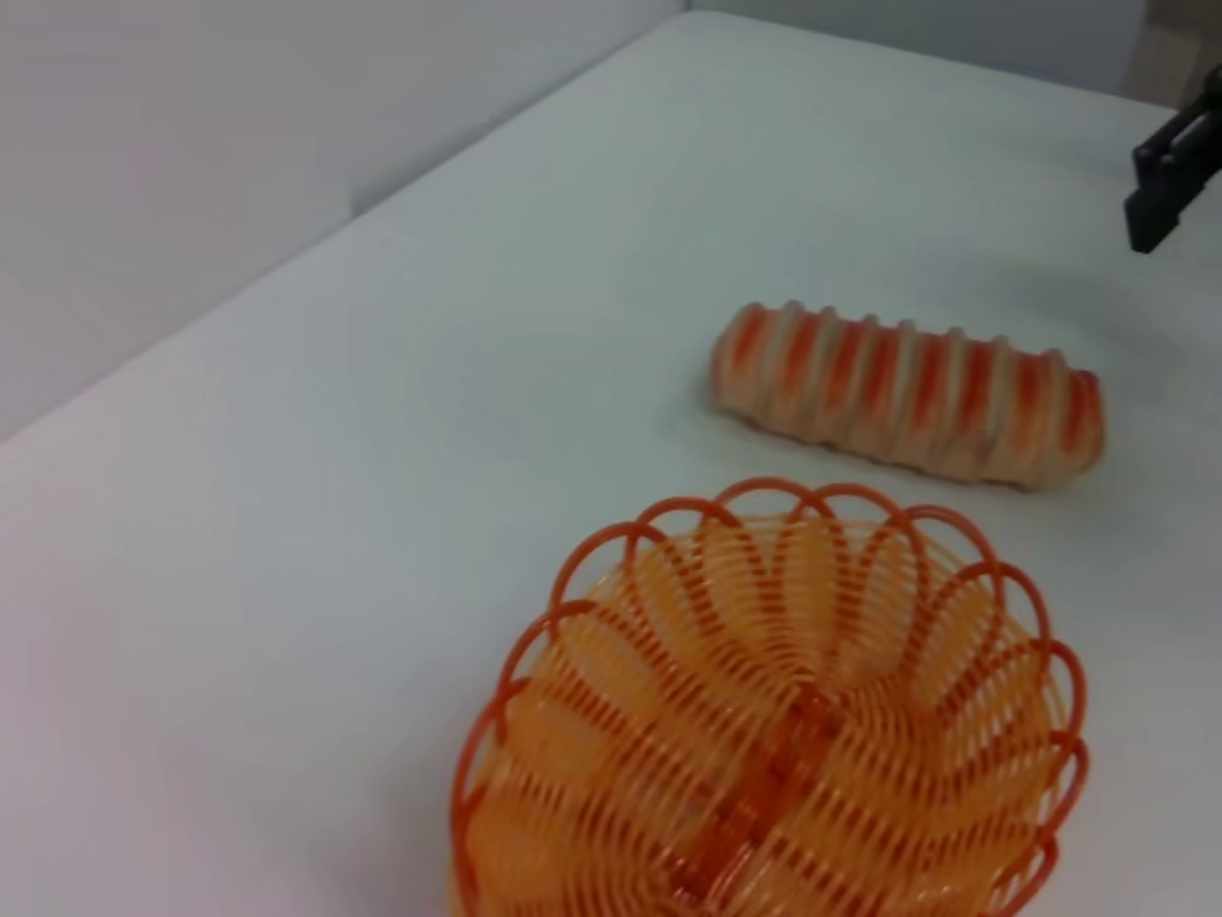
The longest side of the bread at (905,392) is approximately 13.7 centimeters.
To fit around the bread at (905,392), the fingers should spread 5.0 centimeters.
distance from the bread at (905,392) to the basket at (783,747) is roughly 14.8 centimeters
